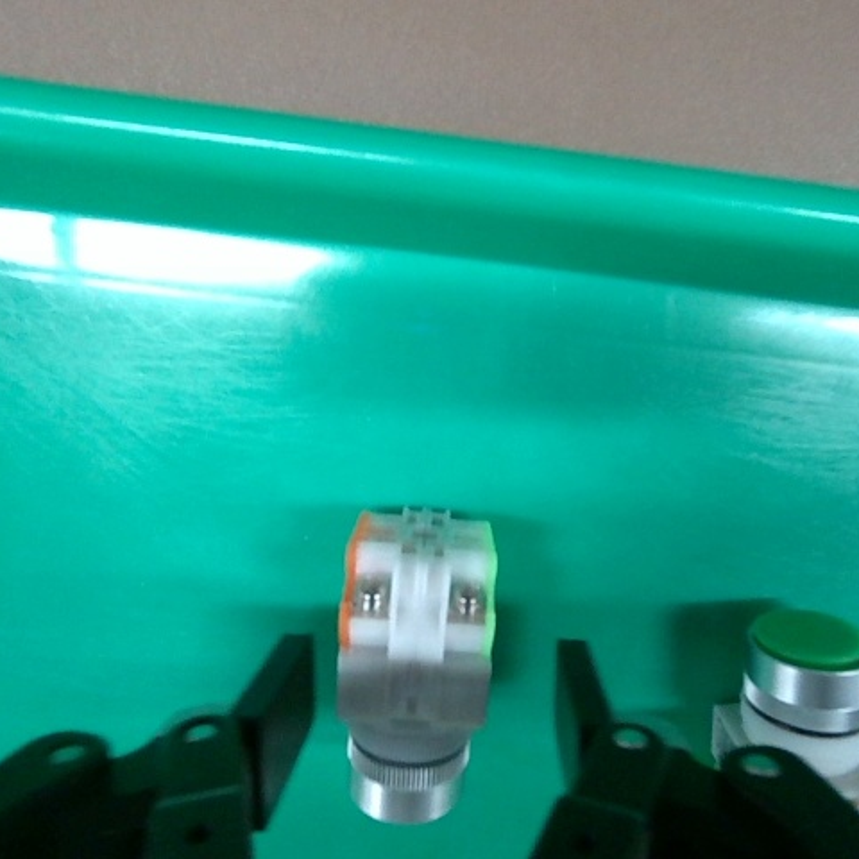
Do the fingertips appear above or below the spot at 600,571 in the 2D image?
below
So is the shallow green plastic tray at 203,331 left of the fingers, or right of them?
left
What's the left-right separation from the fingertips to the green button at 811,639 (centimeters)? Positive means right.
8.6
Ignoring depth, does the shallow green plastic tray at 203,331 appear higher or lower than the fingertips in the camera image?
higher
